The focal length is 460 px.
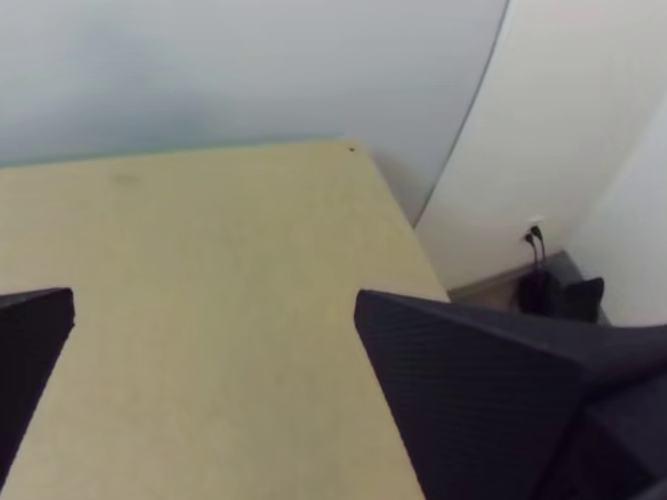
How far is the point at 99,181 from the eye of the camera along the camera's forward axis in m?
0.465

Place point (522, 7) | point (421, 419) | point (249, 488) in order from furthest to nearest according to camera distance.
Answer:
point (522, 7) > point (249, 488) > point (421, 419)

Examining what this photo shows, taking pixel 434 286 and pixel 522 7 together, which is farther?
pixel 522 7

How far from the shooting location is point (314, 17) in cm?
52.1

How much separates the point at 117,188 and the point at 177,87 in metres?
0.152

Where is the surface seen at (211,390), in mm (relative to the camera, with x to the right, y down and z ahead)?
(-97, 120, 363)

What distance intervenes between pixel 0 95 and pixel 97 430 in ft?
1.309

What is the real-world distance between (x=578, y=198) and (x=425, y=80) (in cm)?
100.1

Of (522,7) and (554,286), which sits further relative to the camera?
(554,286)

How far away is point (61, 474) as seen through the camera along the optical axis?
0.281 meters

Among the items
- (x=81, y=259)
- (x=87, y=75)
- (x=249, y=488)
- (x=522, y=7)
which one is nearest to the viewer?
(x=249, y=488)

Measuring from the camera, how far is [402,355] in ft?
0.308

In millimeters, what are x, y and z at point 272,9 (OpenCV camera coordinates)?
(-63, -284, 488)

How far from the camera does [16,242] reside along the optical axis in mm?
388

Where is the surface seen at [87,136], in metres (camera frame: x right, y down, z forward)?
(-0.312, -0.143, 0.511)

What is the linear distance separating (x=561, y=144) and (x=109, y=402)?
1124 mm

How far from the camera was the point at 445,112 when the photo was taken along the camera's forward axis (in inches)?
30.37

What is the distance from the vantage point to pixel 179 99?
1.744 ft

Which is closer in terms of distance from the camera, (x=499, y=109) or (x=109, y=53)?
(x=109, y=53)

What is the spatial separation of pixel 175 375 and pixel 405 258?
0.893 ft

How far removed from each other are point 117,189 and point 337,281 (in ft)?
0.858

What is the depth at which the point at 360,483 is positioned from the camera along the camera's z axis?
1.134 ft

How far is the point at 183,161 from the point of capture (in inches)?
20.41
